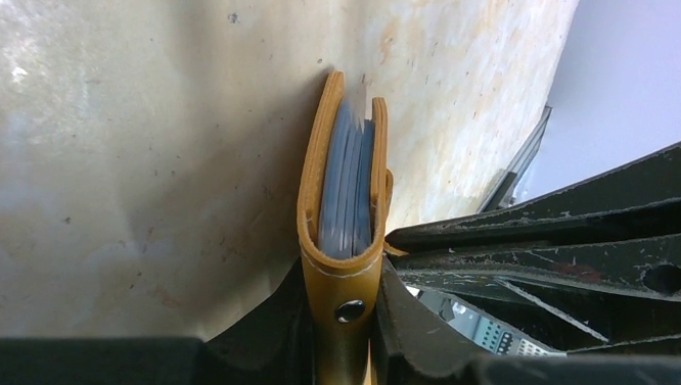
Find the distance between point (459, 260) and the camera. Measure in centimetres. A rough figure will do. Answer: Around 14 centimetres.
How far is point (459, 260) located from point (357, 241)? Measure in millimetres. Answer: It comes to 58 millimetres.
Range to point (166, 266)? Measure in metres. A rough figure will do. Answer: That's 0.10 metres.
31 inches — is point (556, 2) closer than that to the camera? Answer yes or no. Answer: Yes
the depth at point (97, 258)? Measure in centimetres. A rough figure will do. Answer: Estimated at 8 centimetres.
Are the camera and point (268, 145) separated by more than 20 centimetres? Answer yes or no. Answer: No
